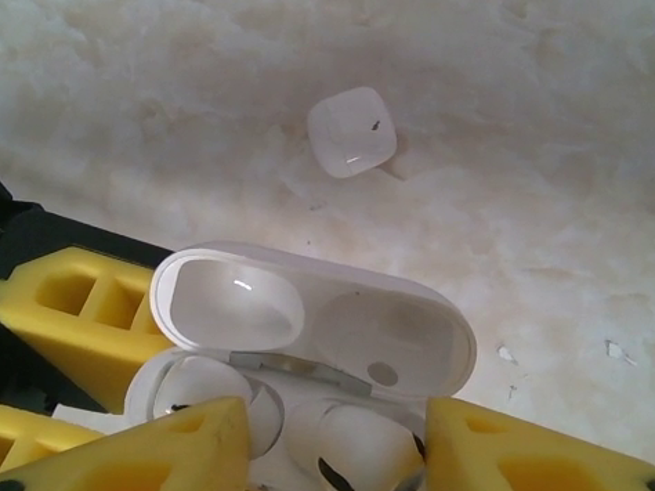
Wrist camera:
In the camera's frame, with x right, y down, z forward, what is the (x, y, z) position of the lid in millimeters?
(-20, 15, 102)
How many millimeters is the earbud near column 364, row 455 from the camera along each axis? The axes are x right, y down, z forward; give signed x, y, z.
(5, 40, 92)
